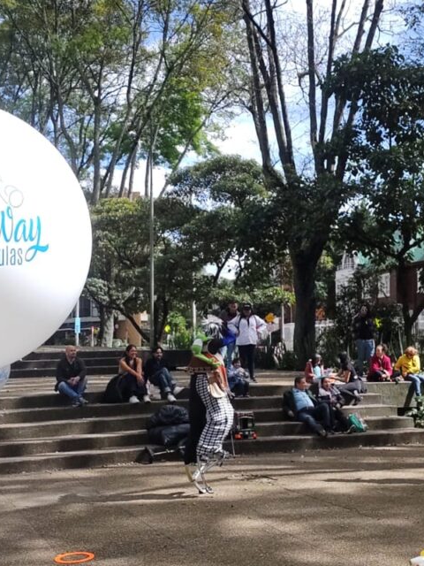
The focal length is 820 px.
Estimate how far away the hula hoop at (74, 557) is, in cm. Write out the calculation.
Endpoints: (53, 559), (95, 556)
Actual size ≈ 32.5 cm
Size in pixels = √((95 - 53)² + (559 - 556)²) = 42 px
Distance = focal length · actual size / size in pixels = 820 · 32.5 / 42 = 634.5 cm
